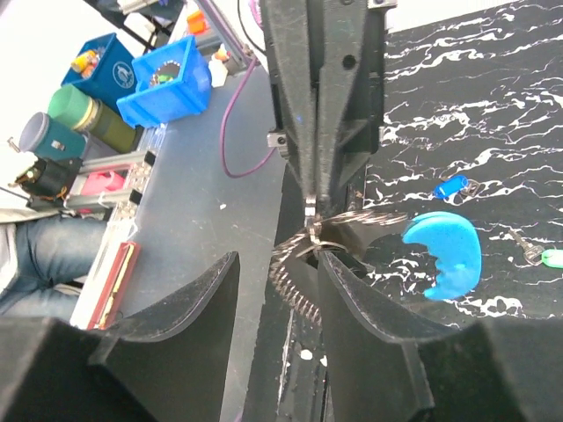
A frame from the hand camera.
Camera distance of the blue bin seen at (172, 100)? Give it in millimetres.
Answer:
824 mm
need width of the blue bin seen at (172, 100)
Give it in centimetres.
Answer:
23.8 cm
